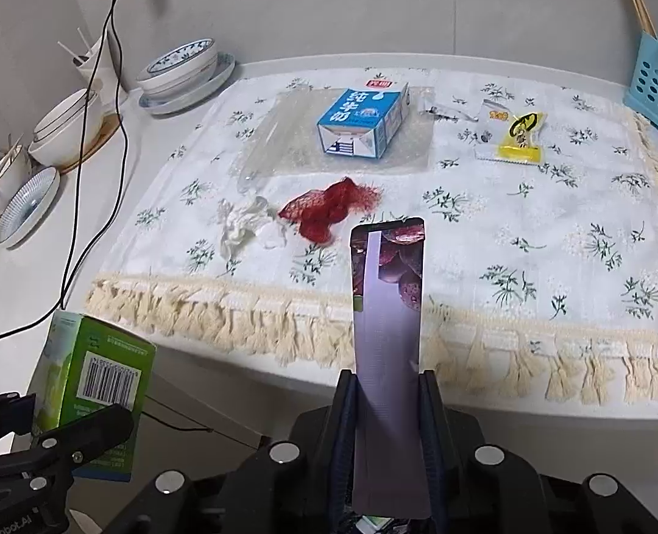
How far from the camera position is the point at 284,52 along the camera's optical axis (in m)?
0.613

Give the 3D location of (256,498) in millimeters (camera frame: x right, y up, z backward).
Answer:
(-16, -45, -64)

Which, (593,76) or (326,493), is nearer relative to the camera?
(326,493)

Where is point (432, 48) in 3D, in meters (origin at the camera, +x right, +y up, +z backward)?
(0.155, 0.367, -0.532)

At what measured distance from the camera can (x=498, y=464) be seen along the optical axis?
0.221 feet

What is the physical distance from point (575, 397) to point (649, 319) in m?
0.097

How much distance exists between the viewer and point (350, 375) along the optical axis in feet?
0.379

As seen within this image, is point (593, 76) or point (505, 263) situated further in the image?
point (593, 76)

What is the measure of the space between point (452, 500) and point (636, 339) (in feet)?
0.826

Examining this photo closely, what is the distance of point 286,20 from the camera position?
55.6 cm

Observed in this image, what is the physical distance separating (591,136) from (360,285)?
0.415m

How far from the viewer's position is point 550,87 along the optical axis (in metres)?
0.413

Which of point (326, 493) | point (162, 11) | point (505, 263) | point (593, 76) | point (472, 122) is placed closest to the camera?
point (326, 493)

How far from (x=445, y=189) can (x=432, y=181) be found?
0.016 m

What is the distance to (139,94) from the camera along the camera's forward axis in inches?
28.82

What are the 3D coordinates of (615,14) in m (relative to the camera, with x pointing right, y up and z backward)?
(0.405, 0.403, -0.345)

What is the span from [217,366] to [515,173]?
33.0cm

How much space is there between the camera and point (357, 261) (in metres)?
0.129

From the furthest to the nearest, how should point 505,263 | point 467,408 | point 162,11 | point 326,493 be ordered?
1. point 162,11
2. point 505,263
3. point 467,408
4. point 326,493

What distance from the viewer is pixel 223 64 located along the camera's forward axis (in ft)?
1.967

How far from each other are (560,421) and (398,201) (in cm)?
23.3

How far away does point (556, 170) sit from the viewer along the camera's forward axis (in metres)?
0.326
